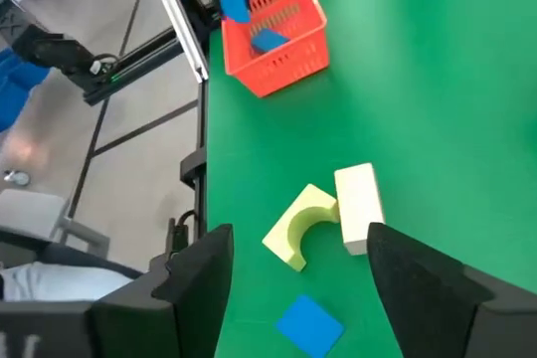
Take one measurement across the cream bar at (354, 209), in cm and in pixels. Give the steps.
Physical size ≈ 2.8 cm
Endpoints: (340, 212), (381, 205)
Apparent size = √((381 − 340)² + (212 − 205)²) = 42 px
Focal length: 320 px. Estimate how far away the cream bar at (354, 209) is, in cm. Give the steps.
Distance from the camera = focal length × physical size ÷ apparent size = 320 × 2.8 ÷ 42 = 21.3 cm
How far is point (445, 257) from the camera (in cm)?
7.8
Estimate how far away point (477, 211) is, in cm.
21.7
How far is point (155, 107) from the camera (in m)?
2.02
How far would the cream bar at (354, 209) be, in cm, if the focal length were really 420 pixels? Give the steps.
Distance from the camera = focal length × physical size ÷ apparent size = 420 × 2.8 ÷ 42 = 28.0 cm
